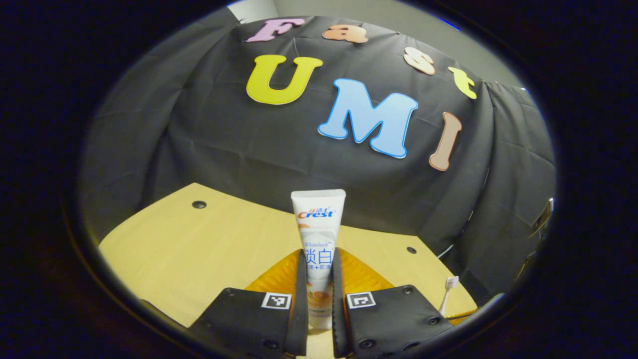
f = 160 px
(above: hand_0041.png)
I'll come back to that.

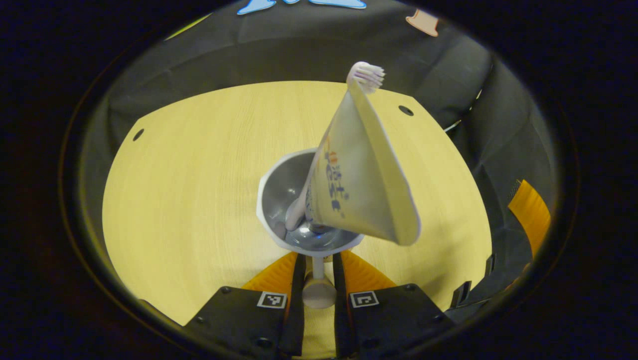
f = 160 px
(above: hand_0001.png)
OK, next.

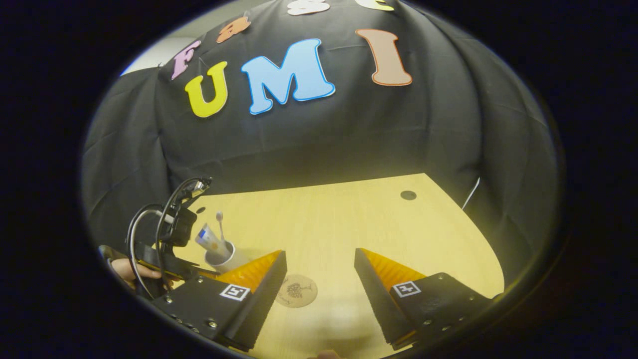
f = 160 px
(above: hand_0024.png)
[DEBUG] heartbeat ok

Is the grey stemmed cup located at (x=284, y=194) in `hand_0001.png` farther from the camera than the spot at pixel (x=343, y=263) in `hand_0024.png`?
Nope
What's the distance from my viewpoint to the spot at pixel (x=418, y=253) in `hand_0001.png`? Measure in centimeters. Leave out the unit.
24.1
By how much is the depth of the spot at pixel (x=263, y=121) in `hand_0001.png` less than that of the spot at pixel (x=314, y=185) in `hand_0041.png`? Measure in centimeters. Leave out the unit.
41.2
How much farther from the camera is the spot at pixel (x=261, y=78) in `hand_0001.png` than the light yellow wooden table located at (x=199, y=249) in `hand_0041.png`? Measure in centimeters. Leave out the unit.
12.3
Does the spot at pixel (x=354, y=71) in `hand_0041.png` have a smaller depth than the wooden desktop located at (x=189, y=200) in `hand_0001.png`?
Nope
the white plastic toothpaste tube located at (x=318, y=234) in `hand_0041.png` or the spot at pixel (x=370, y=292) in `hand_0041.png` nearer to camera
spot at pixel (x=370, y=292) in `hand_0041.png`
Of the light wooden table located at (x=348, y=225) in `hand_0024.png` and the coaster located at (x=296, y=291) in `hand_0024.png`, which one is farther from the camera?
light wooden table
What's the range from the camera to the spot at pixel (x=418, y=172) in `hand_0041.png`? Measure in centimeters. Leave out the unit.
60.8
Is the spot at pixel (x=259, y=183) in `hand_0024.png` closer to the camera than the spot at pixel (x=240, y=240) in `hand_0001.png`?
Nope
